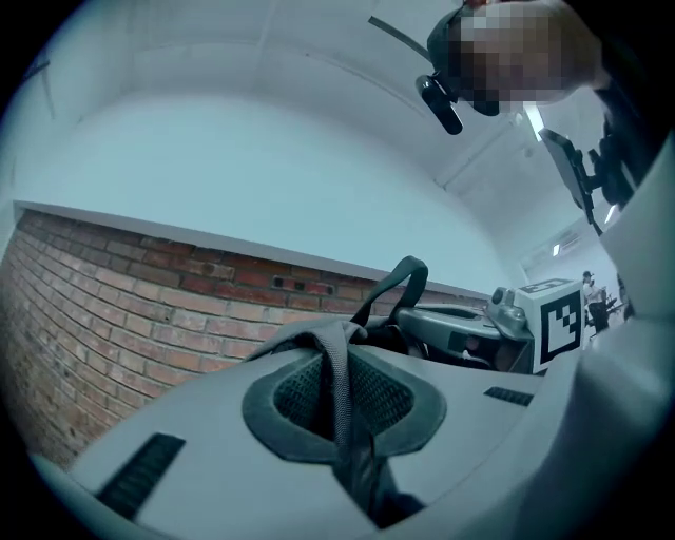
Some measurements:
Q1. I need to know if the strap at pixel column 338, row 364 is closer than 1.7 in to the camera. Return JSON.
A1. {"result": false}

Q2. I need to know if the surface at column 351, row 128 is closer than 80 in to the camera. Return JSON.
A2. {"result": true}

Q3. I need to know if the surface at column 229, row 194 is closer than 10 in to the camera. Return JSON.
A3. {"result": false}

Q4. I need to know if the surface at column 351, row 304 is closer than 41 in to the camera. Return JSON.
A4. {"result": true}

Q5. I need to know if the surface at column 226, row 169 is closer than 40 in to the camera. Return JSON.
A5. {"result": true}

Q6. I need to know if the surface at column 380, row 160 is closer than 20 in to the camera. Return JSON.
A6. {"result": false}

